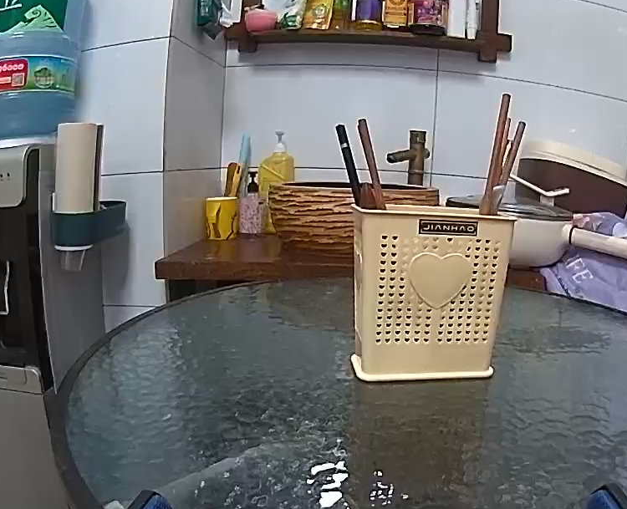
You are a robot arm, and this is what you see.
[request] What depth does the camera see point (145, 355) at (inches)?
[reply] 20.6 in.
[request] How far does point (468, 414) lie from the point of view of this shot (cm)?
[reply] 39.2 cm.
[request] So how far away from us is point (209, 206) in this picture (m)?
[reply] 1.301 m.
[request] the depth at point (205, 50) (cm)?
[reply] 124.2 cm.
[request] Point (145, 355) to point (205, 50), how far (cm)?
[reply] 96.6 cm.
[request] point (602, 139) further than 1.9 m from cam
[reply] No.
